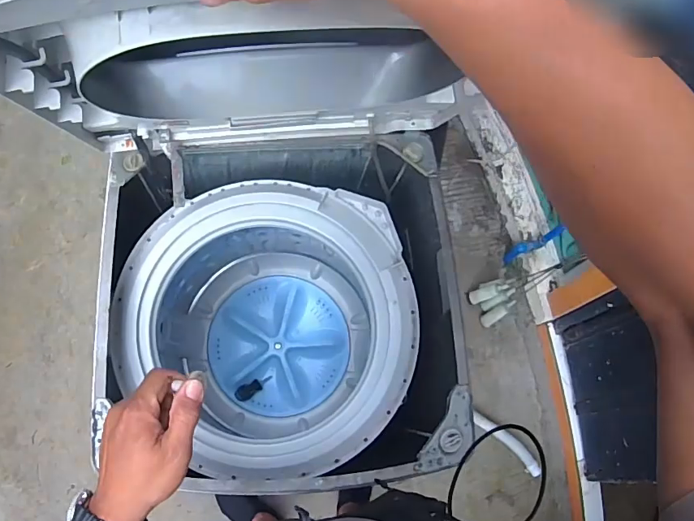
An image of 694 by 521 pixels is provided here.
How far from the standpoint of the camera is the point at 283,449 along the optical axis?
708 mm

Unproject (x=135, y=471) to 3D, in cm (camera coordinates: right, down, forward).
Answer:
(-15.5, 16.7, 34.0)

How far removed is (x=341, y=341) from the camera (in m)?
1.161

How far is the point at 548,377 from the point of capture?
149.1 cm

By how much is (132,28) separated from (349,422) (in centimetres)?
59.3

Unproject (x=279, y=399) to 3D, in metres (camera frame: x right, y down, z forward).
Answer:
(-0.146, 0.319, 1.115)

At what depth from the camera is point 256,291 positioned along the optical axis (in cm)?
121.6

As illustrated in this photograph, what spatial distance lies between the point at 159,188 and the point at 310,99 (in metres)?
0.334

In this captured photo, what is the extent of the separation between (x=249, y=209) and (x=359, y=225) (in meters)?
0.180

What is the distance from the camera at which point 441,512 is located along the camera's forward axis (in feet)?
1.771

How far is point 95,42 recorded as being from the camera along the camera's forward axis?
34.0cm

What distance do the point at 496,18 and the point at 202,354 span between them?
1062mm

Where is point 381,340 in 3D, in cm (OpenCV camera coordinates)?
(5.4, 11.9, 74.9)

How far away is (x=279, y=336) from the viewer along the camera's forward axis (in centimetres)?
116.2

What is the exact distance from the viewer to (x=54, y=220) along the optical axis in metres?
1.456

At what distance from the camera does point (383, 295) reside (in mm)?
766
